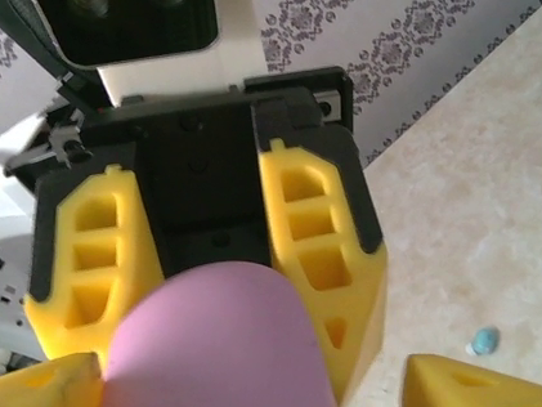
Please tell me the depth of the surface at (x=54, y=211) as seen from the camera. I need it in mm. 130 mm.
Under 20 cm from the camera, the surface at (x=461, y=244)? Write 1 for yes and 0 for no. 0
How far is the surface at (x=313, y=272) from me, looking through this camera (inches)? 4.7 in.
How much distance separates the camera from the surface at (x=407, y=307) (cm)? 53.5 cm.
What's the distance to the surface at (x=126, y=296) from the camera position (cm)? 11.4 cm.
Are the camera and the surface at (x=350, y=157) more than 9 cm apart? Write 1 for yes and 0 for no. 1
